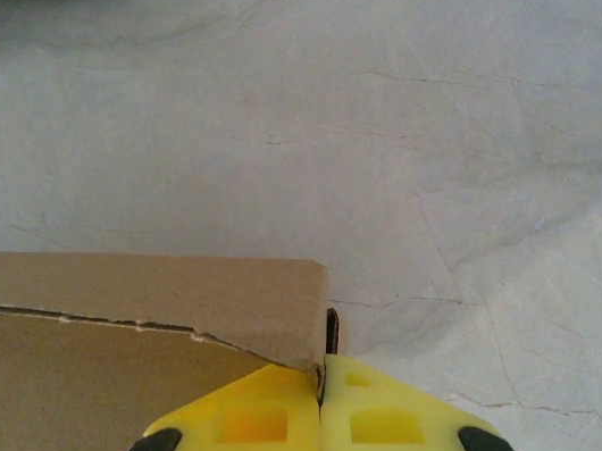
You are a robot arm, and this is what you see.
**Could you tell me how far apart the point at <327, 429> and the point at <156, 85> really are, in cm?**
22.7 cm

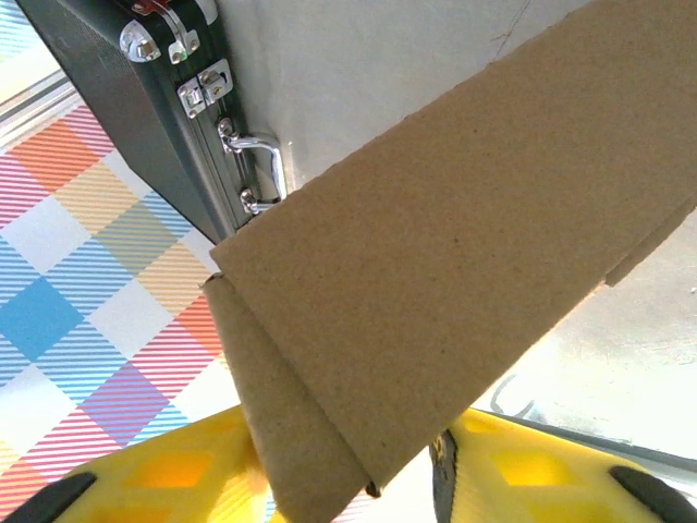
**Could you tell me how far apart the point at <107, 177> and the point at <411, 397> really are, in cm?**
72.4 cm

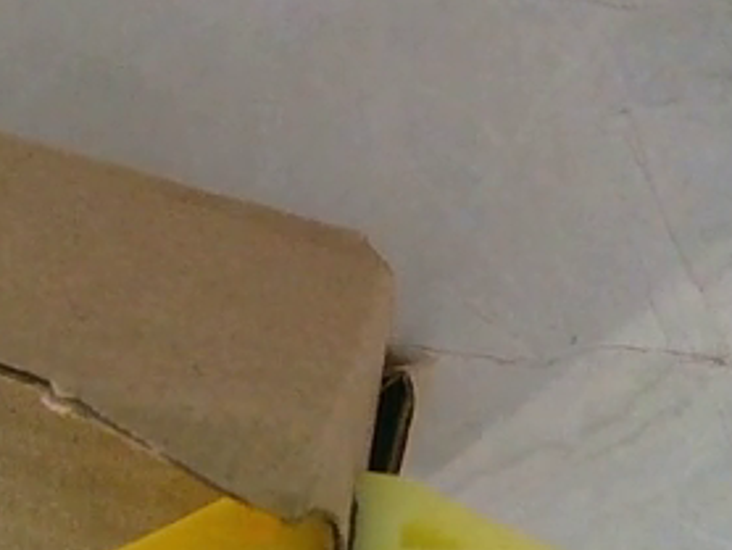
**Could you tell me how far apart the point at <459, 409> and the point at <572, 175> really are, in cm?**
5.8 cm

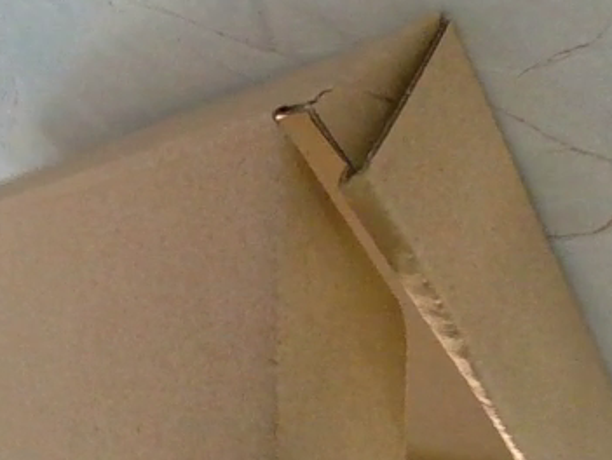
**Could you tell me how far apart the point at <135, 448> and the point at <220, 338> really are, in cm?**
2.5 cm

